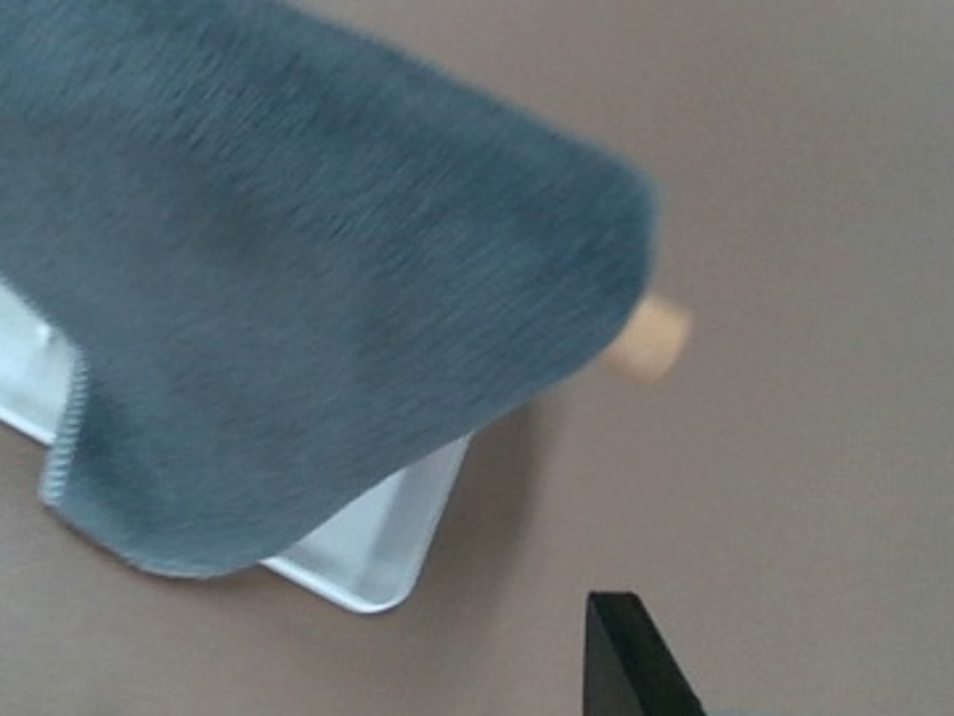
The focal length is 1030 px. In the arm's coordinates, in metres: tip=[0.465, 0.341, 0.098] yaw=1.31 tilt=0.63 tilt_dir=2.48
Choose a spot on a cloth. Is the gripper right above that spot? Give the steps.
Cloth: at (308, 253)
Going straight down, the gripper lands at: (196, 668)
Error right in the picture ≈ 0.001 m
Error up in the picture ≈ 0.061 m
Picture right, in the arm's axes = (cos(yaw), sin(yaw)) = (cos(1.31), sin(1.31)) = (0.258, 0.966)
Picture up, in the arm's axes = (-sin(yaw), cos(yaw)) = (-0.966, 0.258)
Move = error right × picture right + error up × picture up = 0.001 × (0.258, 0.966) + 0.061 × (-0.966, 0.258) = (-0.059, 0.017) m
Target = tip + move = (0.465, 0.341) + (-0.059, 0.017) = (0.406, 0.358) m
Distance to move = √((-0.059)² + 0.017²) = 0.061 m
Lined up (within 0.02 m)? 0.061 ≥ 0.02, so no
